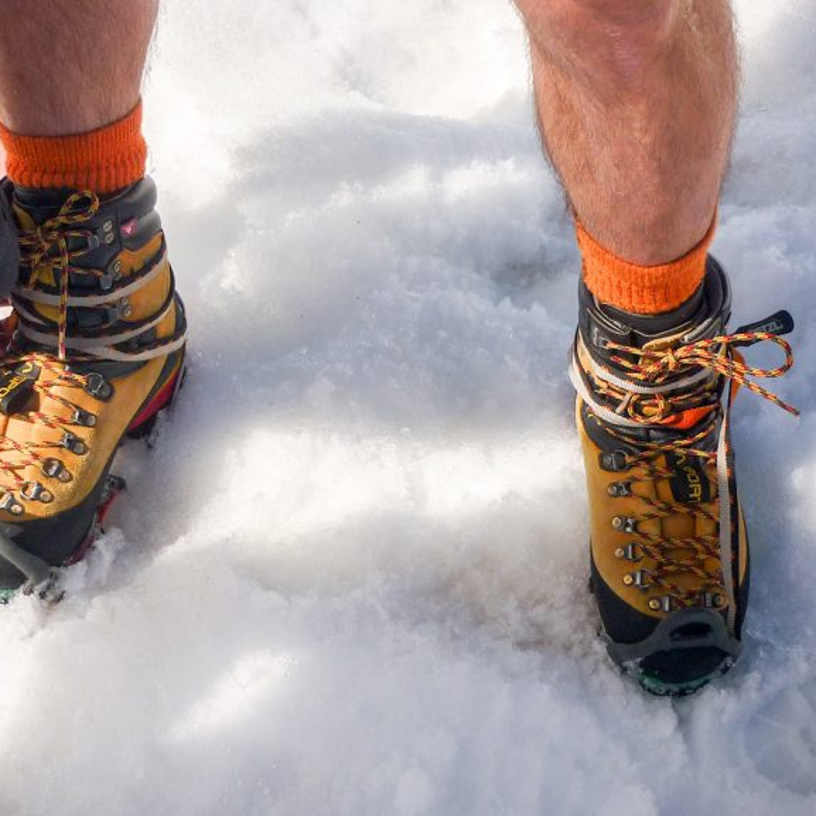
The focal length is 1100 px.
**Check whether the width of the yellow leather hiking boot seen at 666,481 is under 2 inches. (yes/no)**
No.

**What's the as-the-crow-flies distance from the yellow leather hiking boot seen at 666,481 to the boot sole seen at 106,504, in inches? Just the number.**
15.4

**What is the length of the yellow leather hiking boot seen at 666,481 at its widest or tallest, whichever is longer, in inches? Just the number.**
11.0

